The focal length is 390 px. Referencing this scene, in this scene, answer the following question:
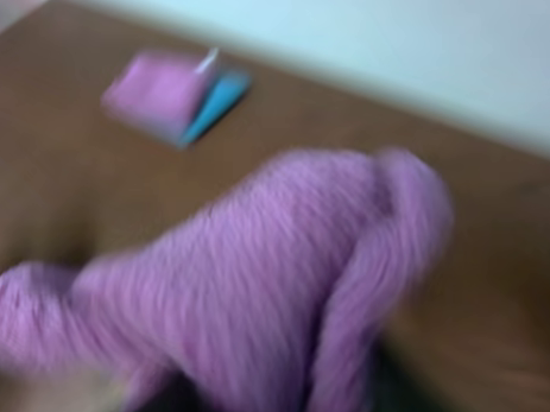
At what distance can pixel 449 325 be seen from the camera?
432 millimetres

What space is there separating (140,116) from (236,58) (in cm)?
20.3

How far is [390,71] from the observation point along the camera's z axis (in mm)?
622

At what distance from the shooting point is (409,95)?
23.72 inches

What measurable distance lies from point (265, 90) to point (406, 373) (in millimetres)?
627

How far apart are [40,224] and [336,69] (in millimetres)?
528

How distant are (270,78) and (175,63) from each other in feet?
0.52

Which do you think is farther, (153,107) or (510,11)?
(153,107)

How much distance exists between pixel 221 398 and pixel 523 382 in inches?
17.49

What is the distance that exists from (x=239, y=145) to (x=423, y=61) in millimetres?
310

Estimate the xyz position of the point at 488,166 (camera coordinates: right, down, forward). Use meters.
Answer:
(0.297, -0.054, 0.523)

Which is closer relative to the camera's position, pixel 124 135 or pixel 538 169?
pixel 538 169

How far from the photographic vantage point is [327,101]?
2.033 feet

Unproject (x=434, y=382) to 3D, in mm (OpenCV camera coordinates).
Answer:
(26, 28, 61)

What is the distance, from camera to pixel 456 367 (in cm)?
41.1

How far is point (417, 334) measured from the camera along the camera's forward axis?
0.43 metres

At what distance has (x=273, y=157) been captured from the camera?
22.84 inches

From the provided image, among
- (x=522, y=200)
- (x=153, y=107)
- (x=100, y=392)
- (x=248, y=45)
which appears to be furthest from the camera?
(x=248, y=45)

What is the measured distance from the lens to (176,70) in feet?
2.03

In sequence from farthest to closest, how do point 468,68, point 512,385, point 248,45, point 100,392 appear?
point 248,45 > point 468,68 > point 100,392 > point 512,385

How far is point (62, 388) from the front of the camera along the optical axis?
18.17 inches

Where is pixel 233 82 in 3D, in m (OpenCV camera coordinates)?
(-0.067, -0.202, 0.628)
